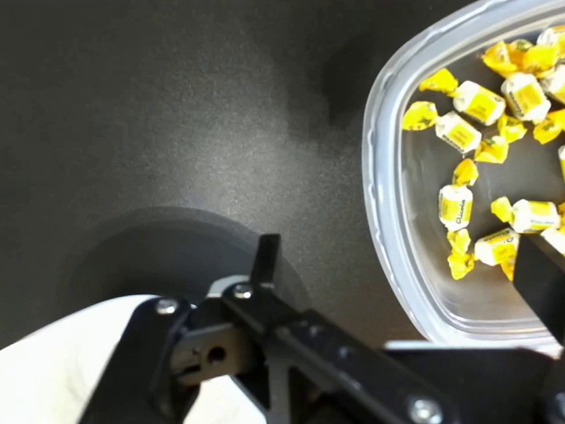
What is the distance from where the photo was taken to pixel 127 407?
0.265 ft

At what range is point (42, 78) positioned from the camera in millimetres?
242

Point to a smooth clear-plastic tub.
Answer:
[374,177]

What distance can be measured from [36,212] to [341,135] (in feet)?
0.616

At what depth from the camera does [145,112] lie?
243 millimetres

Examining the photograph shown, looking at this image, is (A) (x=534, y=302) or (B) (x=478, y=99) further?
(B) (x=478, y=99)

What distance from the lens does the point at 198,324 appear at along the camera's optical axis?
0.370 feet

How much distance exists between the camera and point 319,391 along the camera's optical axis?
84 mm

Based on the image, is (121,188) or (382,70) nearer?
(382,70)

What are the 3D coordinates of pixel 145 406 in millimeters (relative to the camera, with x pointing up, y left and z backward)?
(-35, 25, -81)

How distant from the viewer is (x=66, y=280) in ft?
0.950

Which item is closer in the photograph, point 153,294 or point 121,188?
point 121,188

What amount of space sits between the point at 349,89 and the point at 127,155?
0.425ft

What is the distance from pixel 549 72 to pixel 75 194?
0.265m

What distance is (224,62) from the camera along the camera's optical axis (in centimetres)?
22.8

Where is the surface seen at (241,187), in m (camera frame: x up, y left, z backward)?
(0.014, 0.023, -0.253)

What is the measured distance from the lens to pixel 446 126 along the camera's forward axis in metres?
0.214

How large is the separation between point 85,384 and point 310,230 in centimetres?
18.1
